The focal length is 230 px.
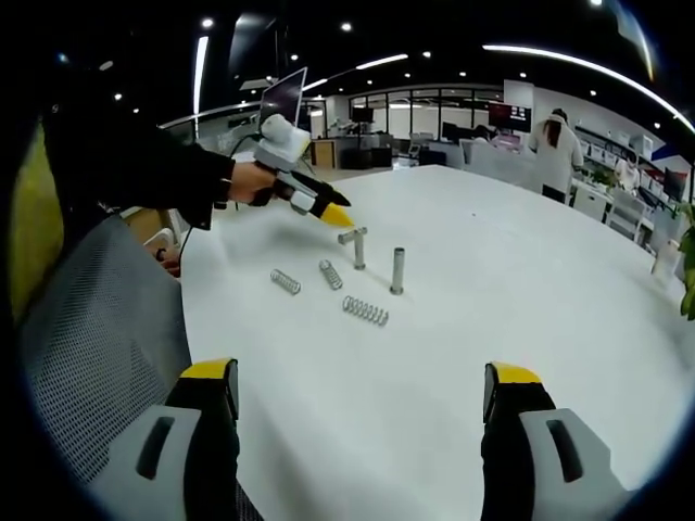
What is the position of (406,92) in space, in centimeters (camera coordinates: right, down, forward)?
(132.9, -452.6, 470.2)

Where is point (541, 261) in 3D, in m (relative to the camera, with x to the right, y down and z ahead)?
(0.335, -0.007, 0.317)

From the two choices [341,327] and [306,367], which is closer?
[306,367]

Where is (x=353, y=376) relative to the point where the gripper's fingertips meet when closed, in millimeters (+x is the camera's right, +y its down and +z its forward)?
(-6, 35, 59)

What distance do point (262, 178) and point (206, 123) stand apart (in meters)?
6.289

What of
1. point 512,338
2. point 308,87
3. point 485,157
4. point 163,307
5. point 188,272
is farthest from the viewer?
point 308,87

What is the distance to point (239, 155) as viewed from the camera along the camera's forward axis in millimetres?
613

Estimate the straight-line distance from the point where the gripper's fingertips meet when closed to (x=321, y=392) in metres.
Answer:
0.072

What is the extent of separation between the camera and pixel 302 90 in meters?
0.474

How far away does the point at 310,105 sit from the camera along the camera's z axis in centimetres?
514.8

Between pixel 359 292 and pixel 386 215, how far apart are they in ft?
0.846

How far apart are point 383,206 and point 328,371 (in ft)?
1.414

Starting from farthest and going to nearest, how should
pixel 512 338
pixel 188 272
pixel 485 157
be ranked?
pixel 485 157
pixel 188 272
pixel 512 338

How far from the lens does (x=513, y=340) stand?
0.643ft

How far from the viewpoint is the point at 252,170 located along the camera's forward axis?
0.953ft

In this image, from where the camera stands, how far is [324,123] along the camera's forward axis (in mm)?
5420

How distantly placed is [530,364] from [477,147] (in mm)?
1243

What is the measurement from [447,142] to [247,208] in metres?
4.849

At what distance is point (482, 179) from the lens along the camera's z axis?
863 mm

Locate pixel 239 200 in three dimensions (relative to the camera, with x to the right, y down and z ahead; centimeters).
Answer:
(-17.8, -9.9, 31.1)

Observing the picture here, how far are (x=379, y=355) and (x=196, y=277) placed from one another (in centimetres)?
32.0

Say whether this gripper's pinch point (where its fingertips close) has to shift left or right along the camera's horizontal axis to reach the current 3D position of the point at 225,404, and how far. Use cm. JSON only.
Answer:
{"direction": "left", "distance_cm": 4.7}

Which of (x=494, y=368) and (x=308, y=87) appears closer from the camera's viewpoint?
(x=494, y=368)

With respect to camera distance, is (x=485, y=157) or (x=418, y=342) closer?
(x=418, y=342)

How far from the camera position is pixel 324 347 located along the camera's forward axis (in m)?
0.211

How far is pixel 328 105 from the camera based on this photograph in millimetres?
5311

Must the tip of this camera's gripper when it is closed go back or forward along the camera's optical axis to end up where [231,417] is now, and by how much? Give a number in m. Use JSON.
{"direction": "back", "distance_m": 0.068}
